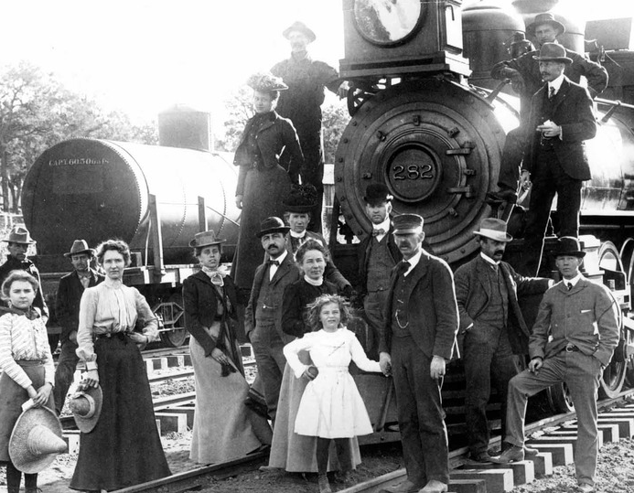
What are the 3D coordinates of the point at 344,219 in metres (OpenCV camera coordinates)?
(0.24, -0.23, 9.50)

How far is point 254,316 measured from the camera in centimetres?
797

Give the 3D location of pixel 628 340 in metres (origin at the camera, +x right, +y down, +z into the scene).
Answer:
(2.96, 0.90, 10.17)

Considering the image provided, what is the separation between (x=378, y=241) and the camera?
8.05m

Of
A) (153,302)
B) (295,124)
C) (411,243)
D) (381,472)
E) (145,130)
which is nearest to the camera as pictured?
(411,243)

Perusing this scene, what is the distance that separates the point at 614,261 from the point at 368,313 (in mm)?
3288

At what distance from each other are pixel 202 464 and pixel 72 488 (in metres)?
1.18

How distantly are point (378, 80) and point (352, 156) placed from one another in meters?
0.68

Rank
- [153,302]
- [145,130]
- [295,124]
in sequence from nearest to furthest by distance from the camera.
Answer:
[295,124]
[153,302]
[145,130]

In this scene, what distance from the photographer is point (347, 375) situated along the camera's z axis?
692 centimetres

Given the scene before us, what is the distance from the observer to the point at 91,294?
22.8 ft

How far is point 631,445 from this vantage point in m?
8.25

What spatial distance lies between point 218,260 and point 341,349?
141 cm

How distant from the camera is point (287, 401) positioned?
738 centimetres

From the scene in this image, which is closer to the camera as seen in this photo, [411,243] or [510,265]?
[411,243]

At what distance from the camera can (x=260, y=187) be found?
28.4ft

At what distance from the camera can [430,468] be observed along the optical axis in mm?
6474

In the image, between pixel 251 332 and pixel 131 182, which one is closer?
pixel 251 332

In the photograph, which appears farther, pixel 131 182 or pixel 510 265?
pixel 131 182

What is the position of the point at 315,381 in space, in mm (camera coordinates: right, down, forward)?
(-11, 858, 6888)

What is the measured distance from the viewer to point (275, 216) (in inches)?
338

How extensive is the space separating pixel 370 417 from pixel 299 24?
3.37 metres

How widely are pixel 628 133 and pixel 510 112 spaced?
273cm
